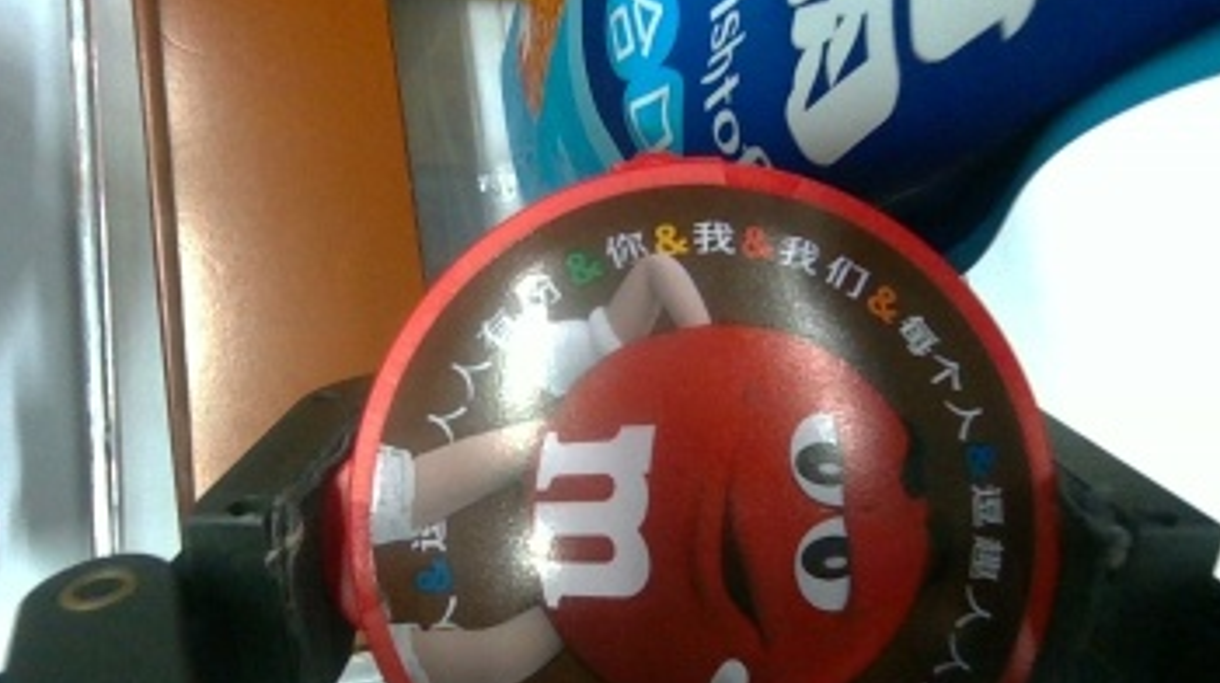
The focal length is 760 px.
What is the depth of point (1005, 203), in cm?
6.9
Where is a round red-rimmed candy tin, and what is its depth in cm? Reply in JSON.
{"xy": [698, 503], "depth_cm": 7.4}
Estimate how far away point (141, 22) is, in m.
0.145
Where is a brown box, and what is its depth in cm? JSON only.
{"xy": [277, 162], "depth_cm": 14.4}
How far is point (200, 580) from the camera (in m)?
0.068
